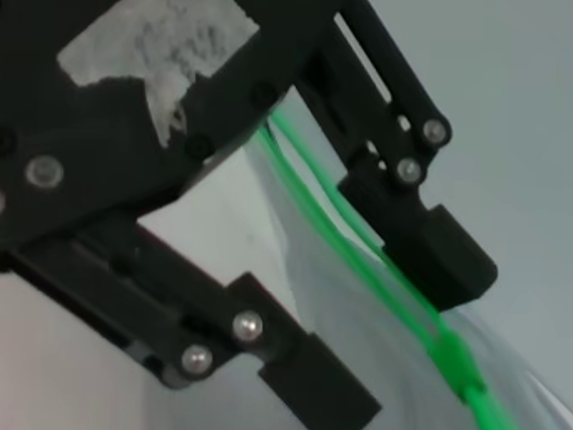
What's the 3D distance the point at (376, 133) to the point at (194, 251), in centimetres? 33.4
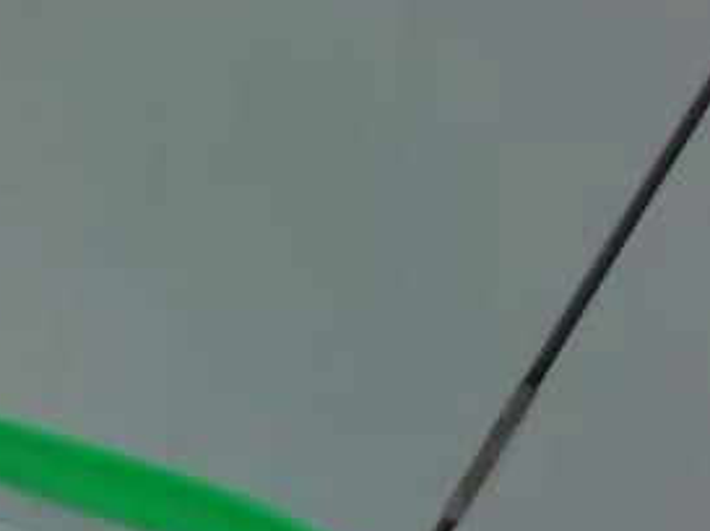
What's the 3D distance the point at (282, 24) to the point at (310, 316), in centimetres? 8.5
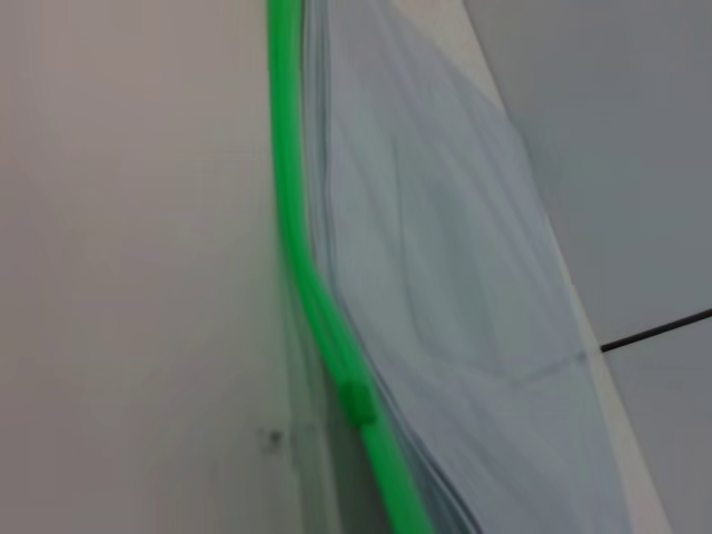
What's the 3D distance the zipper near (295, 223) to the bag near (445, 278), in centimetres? 9.6
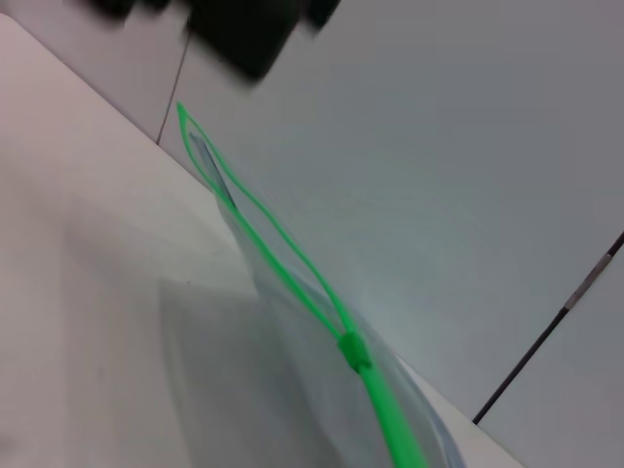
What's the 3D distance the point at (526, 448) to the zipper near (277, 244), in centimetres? 26.9
